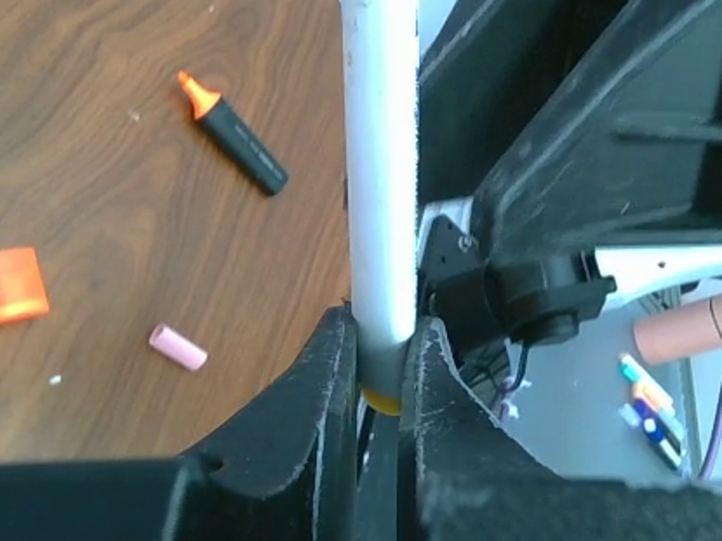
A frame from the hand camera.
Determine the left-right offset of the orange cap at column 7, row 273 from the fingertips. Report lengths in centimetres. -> 17.8 centimetres left.
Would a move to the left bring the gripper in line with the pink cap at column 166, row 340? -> Yes.
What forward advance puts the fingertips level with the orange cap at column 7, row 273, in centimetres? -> About 10.2 centimetres.
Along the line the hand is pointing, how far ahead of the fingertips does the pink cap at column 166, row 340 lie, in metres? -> About 0.111 metres.
